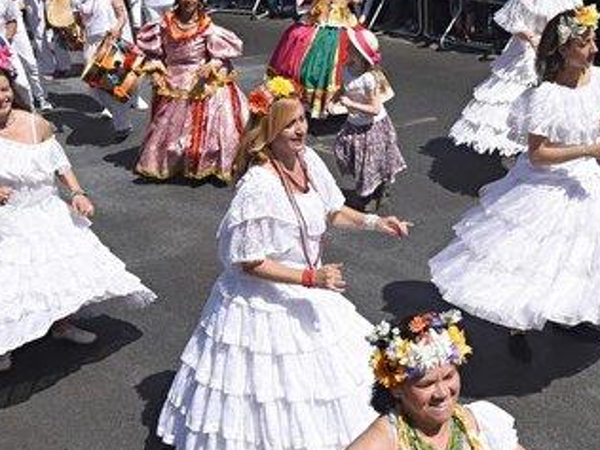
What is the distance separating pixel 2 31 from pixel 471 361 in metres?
6.88

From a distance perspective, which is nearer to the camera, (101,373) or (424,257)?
(101,373)

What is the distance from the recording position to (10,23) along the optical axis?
11.2m

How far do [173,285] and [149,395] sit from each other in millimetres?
1567

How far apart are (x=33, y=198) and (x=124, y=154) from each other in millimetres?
4588

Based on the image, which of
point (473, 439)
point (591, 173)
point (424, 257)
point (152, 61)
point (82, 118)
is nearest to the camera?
point (473, 439)

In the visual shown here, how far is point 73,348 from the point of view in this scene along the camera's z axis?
705 cm

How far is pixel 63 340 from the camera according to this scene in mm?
7104

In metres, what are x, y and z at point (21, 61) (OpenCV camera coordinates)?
(-3.06, -1.81, 11.71)

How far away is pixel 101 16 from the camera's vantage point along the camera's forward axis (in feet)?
38.8

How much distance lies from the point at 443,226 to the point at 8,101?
381 centimetres

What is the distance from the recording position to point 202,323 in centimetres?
526

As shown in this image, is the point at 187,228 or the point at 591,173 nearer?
the point at 591,173

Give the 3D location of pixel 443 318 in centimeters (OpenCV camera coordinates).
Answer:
(47, 31, 339)

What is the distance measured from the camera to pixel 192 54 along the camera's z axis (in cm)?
990

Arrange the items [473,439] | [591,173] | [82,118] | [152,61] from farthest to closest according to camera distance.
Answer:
[82,118]
[152,61]
[591,173]
[473,439]

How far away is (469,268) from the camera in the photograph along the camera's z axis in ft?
20.6

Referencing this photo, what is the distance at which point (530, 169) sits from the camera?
6285mm

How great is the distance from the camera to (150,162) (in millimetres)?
10117

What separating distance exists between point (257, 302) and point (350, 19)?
5400 mm

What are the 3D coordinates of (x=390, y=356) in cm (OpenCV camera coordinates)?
(29, 41, 327)

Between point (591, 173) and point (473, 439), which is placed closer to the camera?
point (473, 439)

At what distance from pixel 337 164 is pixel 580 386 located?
4259 mm
